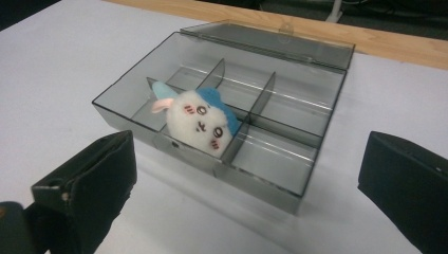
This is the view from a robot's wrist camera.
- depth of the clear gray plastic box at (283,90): 23.8cm
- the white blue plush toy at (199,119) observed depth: 17.7cm
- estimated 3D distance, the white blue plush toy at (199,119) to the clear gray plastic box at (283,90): 10.6cm
